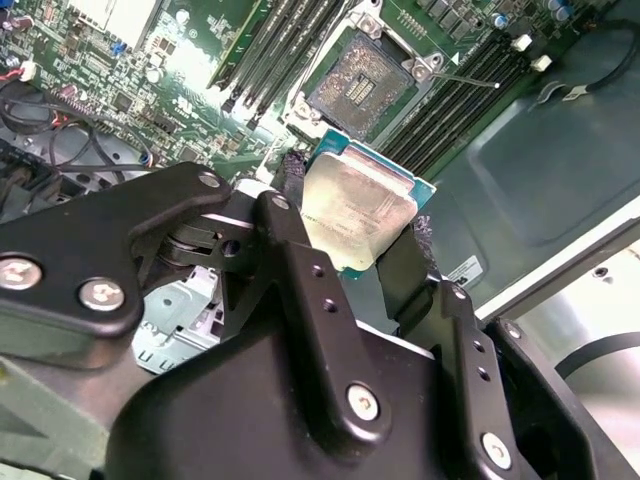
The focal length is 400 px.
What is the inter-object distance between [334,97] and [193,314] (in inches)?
7.45

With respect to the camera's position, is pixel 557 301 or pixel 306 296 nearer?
pixel 306 296

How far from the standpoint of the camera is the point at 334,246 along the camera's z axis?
0.505 feet

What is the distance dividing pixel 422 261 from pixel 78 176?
0.32 meters

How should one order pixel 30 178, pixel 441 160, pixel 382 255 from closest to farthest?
1. pixel 382 255
2. pixel 30 178
3. pixel 441 160

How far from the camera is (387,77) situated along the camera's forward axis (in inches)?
10.70

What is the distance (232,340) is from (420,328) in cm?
6.4

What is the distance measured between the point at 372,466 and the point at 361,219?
0.10m

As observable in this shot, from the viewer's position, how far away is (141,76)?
10.95 inches

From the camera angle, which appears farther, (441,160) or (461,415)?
(441,160)

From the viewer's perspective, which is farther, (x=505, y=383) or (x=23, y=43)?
(x=23, y=43)

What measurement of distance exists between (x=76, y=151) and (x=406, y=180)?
0.28 metres

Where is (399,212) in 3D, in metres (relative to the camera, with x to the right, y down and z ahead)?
(0.029, -0.009, 0.144)

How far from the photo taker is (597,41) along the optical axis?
0.24 metres

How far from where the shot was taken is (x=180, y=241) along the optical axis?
0.325ft

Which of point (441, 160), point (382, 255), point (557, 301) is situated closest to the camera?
point (382, 255)

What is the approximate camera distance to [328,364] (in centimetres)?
6.5

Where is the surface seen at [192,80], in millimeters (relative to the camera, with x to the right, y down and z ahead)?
(-89, -111, 279)

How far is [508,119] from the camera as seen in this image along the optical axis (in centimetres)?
28.2

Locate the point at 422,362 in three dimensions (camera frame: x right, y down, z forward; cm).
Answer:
(2.4, 2.8, 9.0)

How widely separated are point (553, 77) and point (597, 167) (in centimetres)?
9.7

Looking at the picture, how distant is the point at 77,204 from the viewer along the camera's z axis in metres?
0.07

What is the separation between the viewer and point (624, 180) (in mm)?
179
